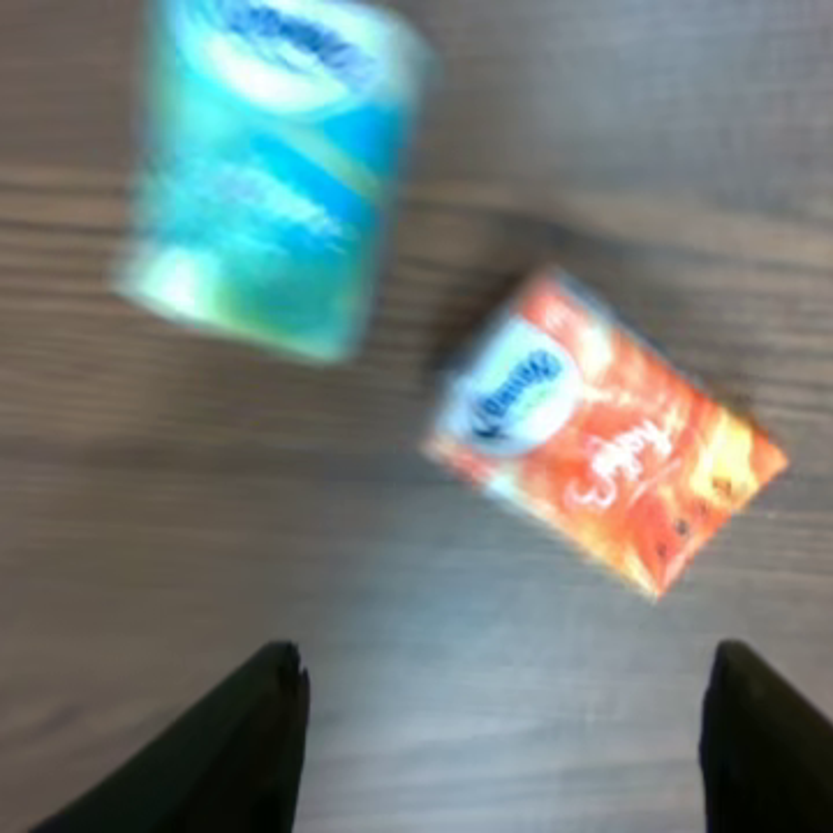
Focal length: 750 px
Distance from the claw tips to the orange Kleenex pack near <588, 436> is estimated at 3.5 inches.
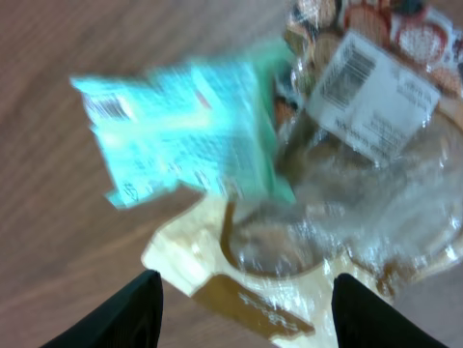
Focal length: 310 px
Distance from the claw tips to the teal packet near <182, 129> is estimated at 3.7 inches.
